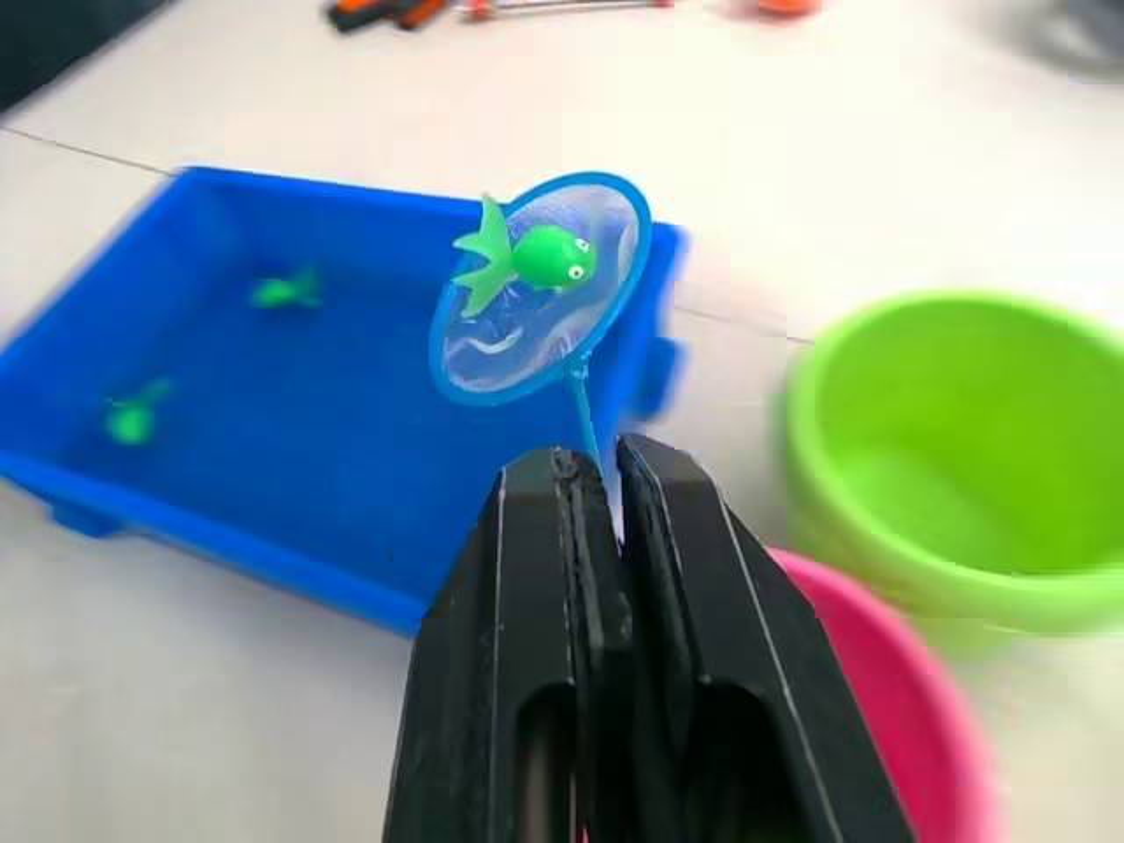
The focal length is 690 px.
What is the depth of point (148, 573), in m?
0.316
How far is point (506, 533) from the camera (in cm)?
6.7
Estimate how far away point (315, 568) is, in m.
0.256
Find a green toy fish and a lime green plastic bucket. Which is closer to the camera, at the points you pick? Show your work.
Green toy fish: at (302, 288), depth ~ 39.9 cm
Lime green plastic bucket: at (961, 464), depth ~ 27.3 cm
Depths: 27.3 < 39.9
Answer: lime green plastic bucket
